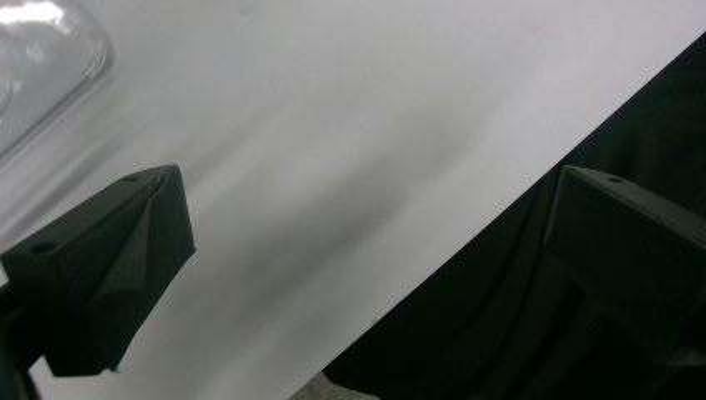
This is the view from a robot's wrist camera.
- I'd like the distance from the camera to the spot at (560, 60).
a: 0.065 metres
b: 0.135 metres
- b
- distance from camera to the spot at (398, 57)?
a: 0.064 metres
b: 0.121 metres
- b
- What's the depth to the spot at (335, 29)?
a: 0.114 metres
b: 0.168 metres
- a
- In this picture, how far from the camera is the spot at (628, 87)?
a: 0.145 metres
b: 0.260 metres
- a
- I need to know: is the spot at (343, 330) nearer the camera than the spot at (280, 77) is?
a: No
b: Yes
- a
